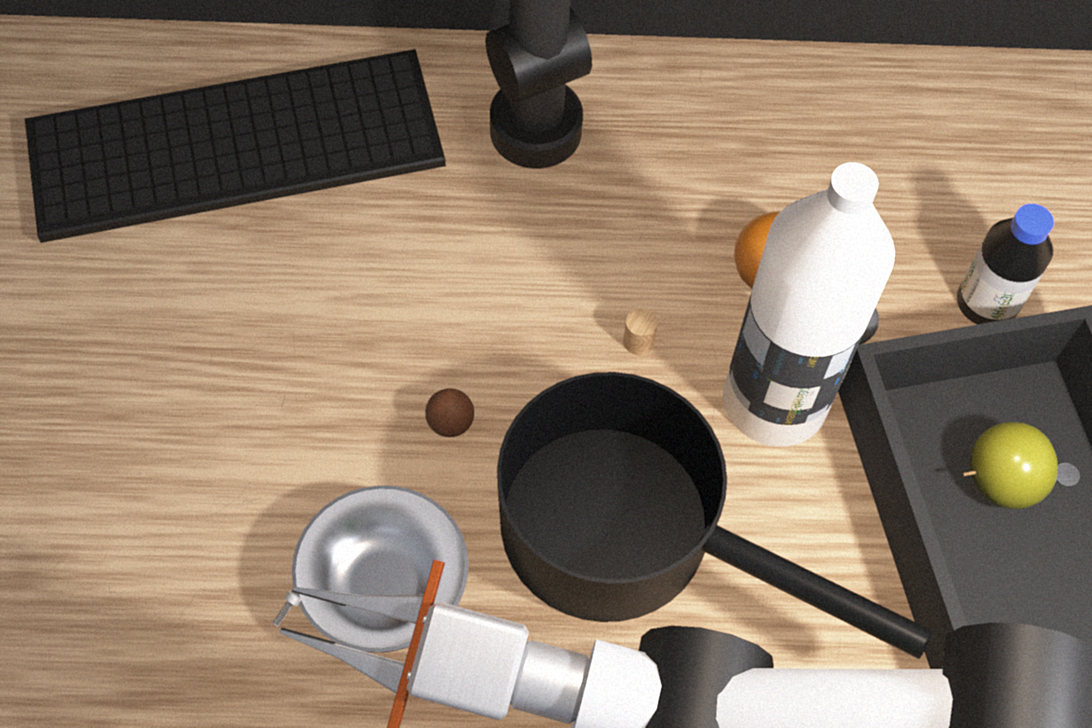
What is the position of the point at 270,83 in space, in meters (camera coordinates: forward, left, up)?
(1.347, 0.251, 0.256)

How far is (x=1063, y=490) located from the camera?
1.192 m

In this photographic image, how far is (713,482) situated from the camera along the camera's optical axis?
3.701 ft

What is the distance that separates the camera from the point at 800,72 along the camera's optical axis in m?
1.391

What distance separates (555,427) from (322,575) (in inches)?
8.53

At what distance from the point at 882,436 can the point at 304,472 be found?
0.457m

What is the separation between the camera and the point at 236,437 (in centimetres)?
119.8

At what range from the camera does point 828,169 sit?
4.395ft

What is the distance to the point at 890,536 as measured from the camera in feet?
3.815

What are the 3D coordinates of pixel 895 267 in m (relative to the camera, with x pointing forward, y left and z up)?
(1.292, -0.305, 0.085)

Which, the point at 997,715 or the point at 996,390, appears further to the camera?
the point at 996,390

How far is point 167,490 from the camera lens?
1.174 meters

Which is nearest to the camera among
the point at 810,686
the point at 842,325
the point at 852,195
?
the point at 810,686

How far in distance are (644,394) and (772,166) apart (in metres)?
0.310

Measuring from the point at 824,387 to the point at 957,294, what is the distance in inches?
8.85

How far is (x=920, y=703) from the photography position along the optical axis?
798 mm

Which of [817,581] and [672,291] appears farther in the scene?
[672,291]
